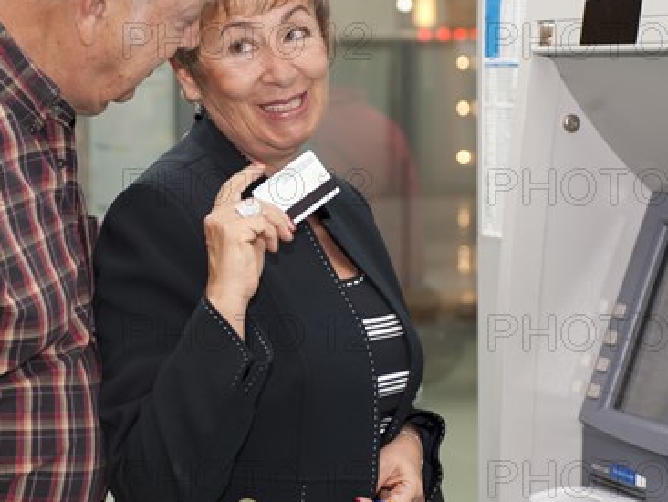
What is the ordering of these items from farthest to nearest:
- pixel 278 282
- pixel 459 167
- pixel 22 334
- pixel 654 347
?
1. pixel 459 167
2. pixel 654 347
3. pixel 278 282
4. pixel 22 334

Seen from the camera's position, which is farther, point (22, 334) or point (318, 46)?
point (318, 46)

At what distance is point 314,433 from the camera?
2044 millimetres

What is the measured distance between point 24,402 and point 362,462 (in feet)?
1.72

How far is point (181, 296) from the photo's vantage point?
200 centimetres

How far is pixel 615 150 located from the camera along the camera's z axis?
246cm

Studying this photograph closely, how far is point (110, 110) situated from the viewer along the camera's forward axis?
404 cm

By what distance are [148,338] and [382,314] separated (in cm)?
35

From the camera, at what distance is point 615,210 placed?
8.18ft

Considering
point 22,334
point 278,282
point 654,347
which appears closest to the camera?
point 22,334

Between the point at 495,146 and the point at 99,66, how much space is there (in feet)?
3.45

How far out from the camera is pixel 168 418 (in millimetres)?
1910

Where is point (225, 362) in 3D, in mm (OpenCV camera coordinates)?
(-132, 136, 1903)

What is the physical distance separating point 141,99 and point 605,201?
68.8 inches

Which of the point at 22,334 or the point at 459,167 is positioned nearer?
the point at 22,334

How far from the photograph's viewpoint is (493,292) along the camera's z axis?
8.93ft

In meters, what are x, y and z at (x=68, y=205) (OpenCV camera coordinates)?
(-0.32, -0.05, 1.87)

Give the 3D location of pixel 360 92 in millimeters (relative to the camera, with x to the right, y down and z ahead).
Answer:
(59, -357, 3532)

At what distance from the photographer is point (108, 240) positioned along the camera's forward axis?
2013 millimetres

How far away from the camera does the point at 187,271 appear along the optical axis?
6.61 feet

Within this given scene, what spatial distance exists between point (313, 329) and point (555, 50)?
0.63 m

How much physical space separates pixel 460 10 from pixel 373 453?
1.57 meters
